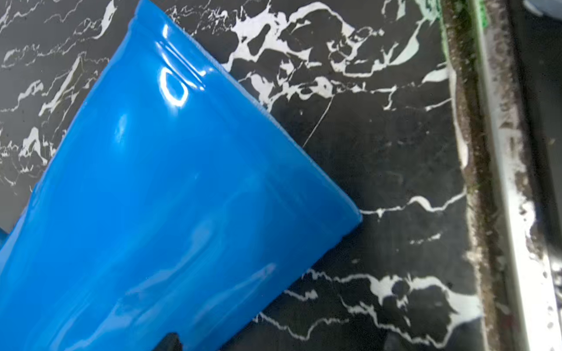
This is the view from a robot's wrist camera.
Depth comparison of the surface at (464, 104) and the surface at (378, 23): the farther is the surface at (378, 23).
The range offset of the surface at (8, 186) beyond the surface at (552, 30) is 19.7 cm.
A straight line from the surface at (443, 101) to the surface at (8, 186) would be 38.0 cm long.
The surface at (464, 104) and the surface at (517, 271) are 5.9 cm apart.
